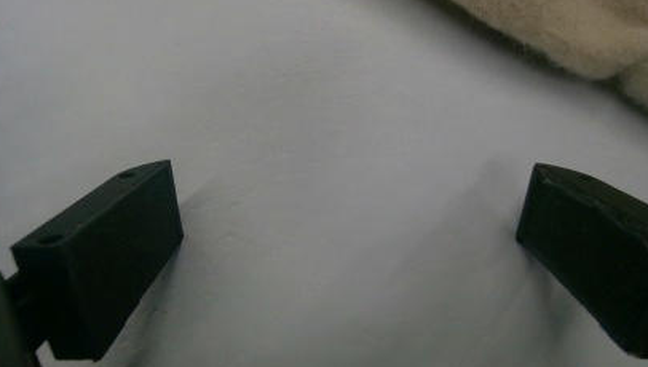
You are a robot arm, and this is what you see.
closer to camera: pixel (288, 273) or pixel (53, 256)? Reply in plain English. I'd say pixel (53, 256).
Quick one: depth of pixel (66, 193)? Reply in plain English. I'd estimate 101 millimetres.
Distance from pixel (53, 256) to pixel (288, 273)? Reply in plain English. They're about 53 millimetres apart.
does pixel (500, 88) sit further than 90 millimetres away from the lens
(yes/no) Yes.
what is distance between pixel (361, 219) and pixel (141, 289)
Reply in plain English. Around 57 millimetres, point to point.
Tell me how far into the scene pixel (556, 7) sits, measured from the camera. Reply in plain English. Close to 111 millimetres.
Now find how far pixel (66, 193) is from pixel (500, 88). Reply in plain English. Approximately 143 millimetres.
